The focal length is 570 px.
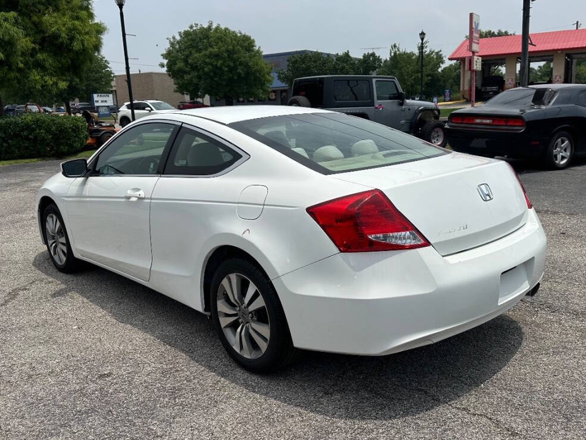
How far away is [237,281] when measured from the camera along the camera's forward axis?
3175 millimetres

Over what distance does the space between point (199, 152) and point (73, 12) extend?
59.2 ft

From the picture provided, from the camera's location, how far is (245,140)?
3383 millimetres

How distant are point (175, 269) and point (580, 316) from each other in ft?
8.97

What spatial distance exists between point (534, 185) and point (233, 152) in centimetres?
678

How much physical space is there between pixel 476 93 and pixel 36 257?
151 ft

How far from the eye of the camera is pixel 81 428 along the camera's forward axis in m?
2.83

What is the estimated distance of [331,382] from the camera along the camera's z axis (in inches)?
123

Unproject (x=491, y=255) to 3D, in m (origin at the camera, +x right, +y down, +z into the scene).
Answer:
(1.03, 0.18, 2.94)

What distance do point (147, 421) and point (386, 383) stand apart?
1256mm

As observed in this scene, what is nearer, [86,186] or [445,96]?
[86,186]

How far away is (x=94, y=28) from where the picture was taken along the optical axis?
63.2 feet

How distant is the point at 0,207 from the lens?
9.28 metres

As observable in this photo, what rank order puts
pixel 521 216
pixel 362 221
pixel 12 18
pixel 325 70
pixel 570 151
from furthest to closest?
pixel 325 70
pixel 12 18
pixel 570 151
pixel 521 216
pixel 362 221

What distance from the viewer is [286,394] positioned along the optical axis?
303 centimetres

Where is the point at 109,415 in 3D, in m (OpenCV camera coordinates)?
(-0.93, 0.99, 2.92)

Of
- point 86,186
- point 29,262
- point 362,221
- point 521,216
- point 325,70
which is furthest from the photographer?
point 325,70

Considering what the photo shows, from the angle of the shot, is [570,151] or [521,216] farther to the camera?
[570,151]

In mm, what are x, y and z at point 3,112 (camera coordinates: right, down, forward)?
(-9619, -3575, 18999)

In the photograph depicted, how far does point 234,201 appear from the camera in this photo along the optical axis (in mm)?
3155

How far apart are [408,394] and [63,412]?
1790 mm

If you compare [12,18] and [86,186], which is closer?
[86,186]

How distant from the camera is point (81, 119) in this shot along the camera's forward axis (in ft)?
58.7
